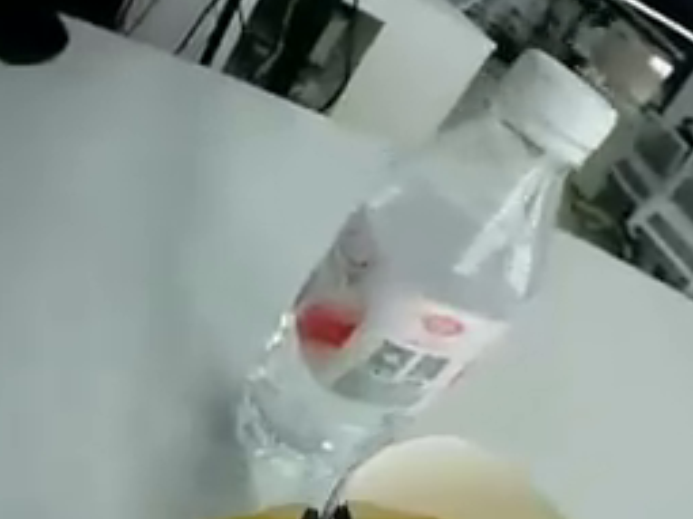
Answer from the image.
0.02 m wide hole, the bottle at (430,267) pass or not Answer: nope
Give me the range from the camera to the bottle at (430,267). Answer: 153 mm
